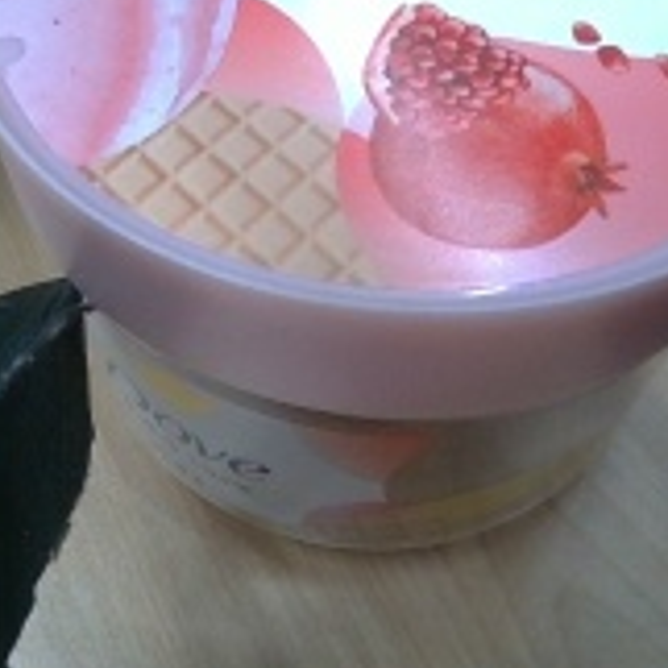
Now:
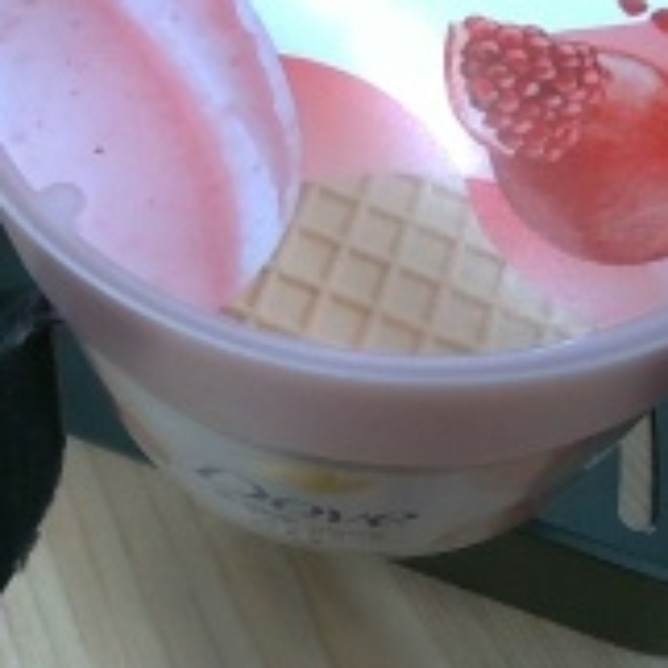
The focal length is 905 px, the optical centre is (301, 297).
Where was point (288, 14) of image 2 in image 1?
moved
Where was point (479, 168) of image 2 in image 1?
moved
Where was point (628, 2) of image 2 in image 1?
moved
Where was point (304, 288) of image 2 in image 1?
moved
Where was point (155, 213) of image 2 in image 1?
moved
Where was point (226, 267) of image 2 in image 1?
moved
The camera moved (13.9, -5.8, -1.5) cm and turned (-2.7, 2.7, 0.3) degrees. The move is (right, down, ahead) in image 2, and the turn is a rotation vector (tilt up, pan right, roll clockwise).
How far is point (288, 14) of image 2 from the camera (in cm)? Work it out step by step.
In image 1: it moved, so can't triangulate
Depth by eye: about 7.5 cm
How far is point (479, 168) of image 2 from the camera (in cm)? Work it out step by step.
In image 1: it moved, so can't triangulate
Depth by eye: about 6.8 cm
